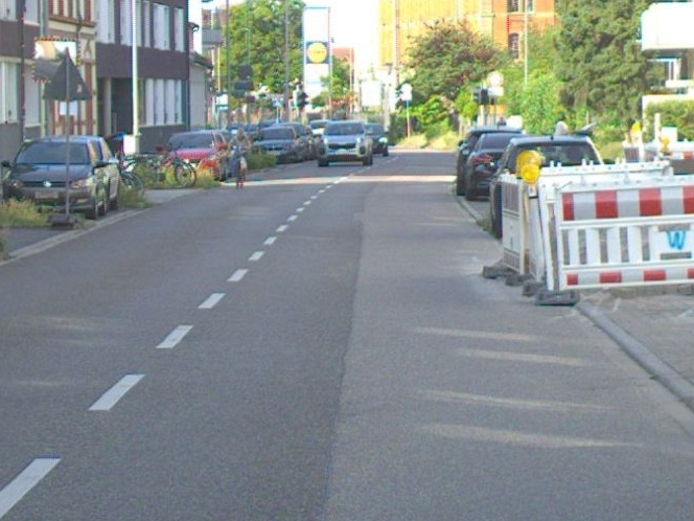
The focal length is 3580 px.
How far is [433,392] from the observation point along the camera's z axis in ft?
66.9

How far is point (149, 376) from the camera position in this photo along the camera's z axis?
21417 mm

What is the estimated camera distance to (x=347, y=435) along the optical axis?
17.7 meters

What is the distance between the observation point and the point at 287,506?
14.3 metres
